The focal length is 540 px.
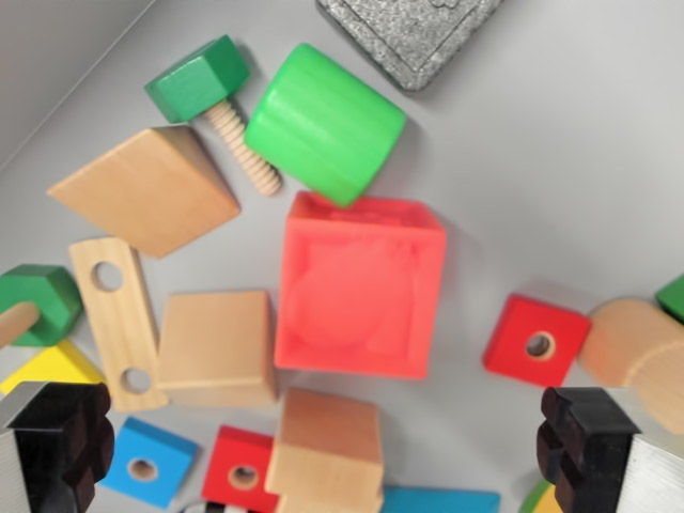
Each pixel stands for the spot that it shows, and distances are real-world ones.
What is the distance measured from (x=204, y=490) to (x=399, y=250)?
160 millimetres

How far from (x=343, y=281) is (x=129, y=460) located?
149 mm

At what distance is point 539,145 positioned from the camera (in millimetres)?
224

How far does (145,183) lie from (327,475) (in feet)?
0.437

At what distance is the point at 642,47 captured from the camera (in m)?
0.213

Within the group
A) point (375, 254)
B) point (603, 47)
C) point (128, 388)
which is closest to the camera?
point (375, 254)

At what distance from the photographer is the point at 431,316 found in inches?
7.45

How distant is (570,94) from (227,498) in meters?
0.236

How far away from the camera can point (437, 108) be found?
0.718 feet

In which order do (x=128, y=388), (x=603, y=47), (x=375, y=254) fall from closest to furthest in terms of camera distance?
(x=375, y=254), (x=603, y=47), (x=128, y=388)

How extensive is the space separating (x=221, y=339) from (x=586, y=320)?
157 mm

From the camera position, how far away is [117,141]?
0.720 feet

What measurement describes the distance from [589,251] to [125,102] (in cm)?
20.3

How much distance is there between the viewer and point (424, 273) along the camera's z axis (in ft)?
0.607

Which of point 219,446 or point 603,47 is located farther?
point 219,446

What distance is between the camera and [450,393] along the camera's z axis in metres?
0.257

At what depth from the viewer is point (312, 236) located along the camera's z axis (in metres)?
0.181

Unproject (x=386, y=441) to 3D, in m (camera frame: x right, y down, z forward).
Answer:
(0.018, 0.090, 0.265)

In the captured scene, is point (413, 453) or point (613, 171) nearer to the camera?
point (613, 171)

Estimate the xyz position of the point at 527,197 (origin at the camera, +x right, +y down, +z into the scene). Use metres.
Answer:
(0.075, -0.026, 0.230)

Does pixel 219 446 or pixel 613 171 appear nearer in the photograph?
pixel 613 171

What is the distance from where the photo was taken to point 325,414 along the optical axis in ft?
0.793

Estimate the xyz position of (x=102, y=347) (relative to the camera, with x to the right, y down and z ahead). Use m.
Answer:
(-0.111, 0.040, 0.243)
